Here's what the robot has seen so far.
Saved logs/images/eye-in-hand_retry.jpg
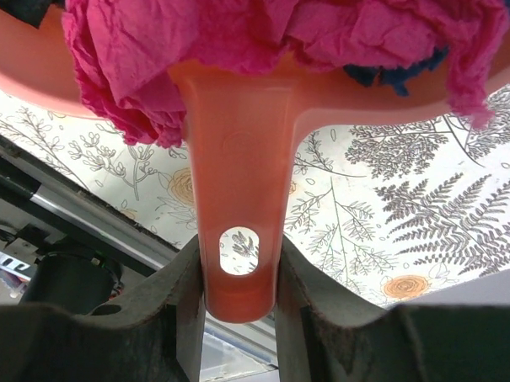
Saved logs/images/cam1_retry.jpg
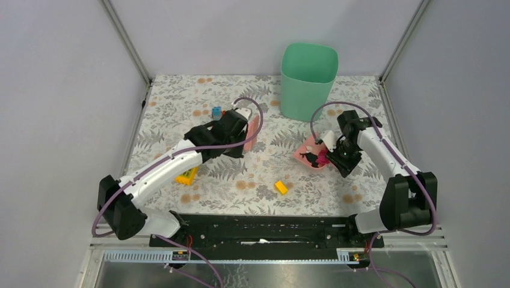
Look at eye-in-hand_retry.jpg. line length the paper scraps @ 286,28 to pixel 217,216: 5.2 cm
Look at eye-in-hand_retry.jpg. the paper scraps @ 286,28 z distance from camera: 7.1 cm
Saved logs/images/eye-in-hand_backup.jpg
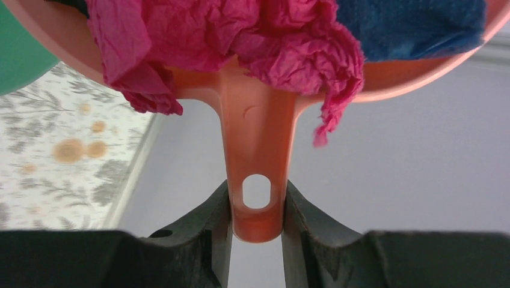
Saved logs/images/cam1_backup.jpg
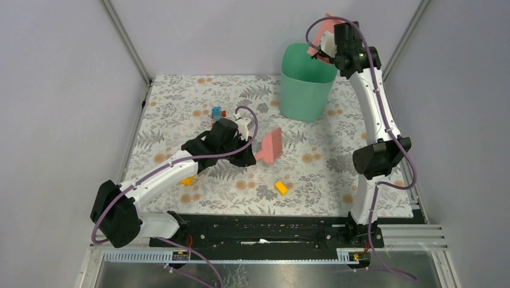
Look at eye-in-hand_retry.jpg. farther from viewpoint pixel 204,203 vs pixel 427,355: Pixel 204,203
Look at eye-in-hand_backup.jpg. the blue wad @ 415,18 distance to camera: 7.1 cm
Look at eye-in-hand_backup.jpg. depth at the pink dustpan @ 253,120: 9.0 cm
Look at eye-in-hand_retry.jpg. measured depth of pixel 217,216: 10.1 cm
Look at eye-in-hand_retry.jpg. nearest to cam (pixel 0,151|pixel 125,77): Pixel 125,77
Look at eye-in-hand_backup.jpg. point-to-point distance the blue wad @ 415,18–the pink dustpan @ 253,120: 5.6 cm
